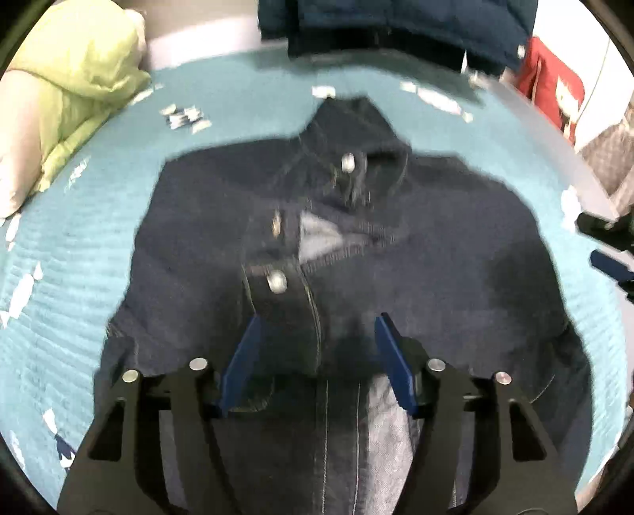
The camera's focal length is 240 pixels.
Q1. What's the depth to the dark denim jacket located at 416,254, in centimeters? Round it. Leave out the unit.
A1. 20

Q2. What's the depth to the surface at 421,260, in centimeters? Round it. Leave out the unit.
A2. 20

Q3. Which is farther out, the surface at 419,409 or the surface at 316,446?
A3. surface at 316,446

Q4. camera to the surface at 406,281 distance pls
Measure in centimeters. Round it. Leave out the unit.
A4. 19

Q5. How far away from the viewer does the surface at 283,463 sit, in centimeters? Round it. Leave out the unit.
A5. 12

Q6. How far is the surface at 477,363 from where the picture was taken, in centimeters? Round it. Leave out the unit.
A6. 16

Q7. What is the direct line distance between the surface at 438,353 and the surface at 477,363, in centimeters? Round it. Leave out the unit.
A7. 4

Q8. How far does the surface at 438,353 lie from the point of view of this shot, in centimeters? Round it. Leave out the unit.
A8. 16

